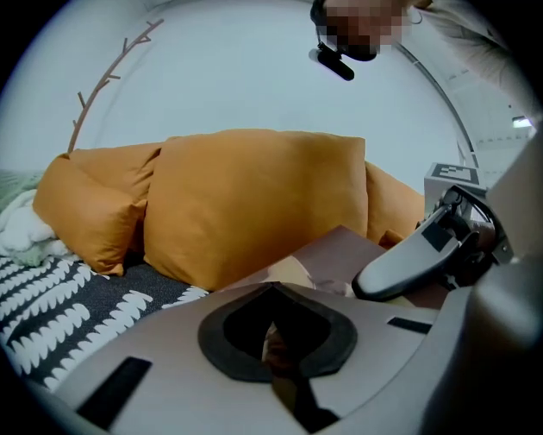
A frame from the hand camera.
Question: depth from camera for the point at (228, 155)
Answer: Somewhere near 19.9 cm.

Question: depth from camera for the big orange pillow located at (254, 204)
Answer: Somewhere near 19.2 cm.

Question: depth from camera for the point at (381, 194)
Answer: Somewhere near 25.3 cm.

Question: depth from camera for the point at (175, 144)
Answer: Somewhere near 22.0 cm.

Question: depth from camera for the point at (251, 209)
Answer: Somewhere near 19.3 cm.

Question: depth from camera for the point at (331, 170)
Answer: Somewhere near 19.2 cm.

